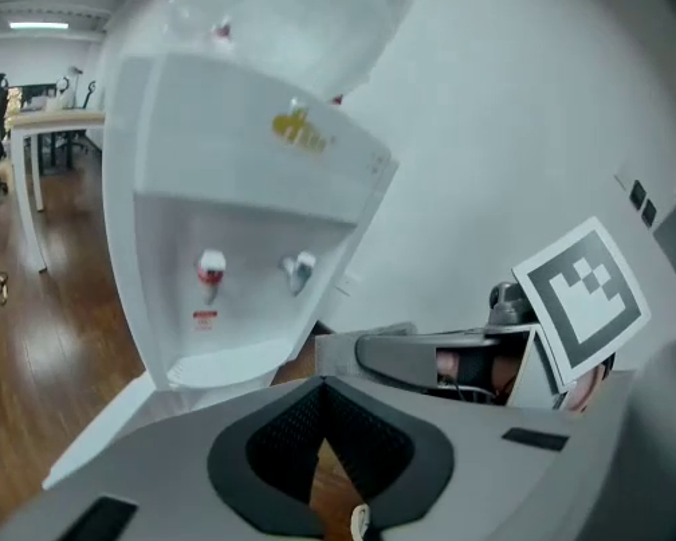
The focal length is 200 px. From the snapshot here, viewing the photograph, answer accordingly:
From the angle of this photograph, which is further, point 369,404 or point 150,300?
point 150,300

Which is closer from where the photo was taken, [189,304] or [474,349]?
[474,349]

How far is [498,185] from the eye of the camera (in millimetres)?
563

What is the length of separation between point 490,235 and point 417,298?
0.364 metres

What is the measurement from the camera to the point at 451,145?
1.899 feet

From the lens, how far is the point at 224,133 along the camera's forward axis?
12.2 centimetres

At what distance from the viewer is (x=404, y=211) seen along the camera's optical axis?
71.2cm

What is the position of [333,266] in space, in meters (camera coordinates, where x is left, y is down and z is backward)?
(0.007, -0.006, -0.310)

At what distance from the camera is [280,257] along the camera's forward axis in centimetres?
26.4

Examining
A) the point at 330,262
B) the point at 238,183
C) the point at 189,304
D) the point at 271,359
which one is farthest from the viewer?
the point at 271,359

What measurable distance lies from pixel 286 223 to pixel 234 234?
0.061 meters

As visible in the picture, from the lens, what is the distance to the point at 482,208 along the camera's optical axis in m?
0.609

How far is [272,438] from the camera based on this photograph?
61 millimetres

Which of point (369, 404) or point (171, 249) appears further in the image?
point (171, 249)

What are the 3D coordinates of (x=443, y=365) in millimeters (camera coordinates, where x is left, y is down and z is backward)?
(-62, 55, -104)

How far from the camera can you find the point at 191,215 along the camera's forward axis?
0.154 metres

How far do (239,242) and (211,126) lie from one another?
126 millimetres

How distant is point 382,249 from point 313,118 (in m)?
0.668

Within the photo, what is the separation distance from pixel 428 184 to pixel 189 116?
72.1cm

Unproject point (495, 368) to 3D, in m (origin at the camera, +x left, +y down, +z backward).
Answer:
(-0.082, 0.050, -0.084)

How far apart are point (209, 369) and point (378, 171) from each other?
0.392 m

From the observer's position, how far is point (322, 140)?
0.169m

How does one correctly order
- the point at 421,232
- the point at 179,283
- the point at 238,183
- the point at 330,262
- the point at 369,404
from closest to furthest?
the point at 369,404 < the point at 238,183 < the point at 179,283 < the point at 330,262 < the point at 421,232
